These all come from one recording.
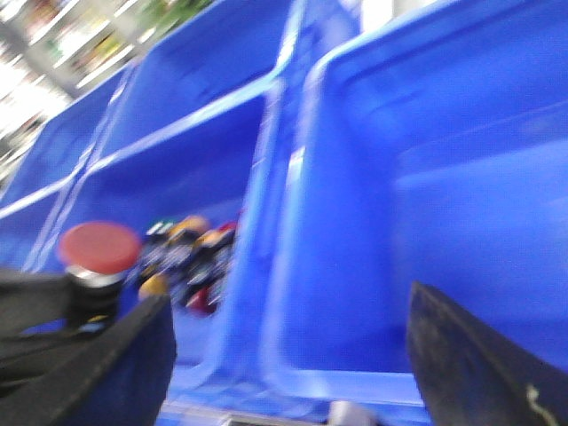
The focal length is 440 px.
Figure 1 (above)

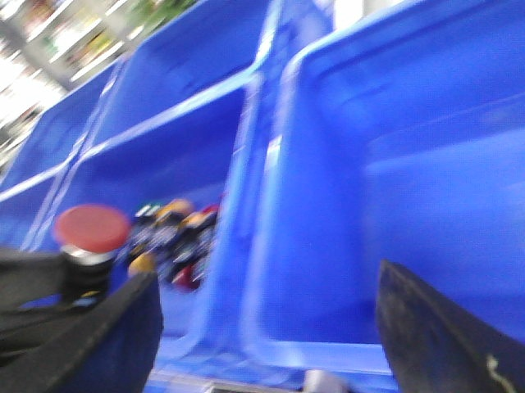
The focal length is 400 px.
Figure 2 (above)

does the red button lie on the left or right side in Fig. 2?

left

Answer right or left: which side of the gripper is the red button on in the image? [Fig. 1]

left

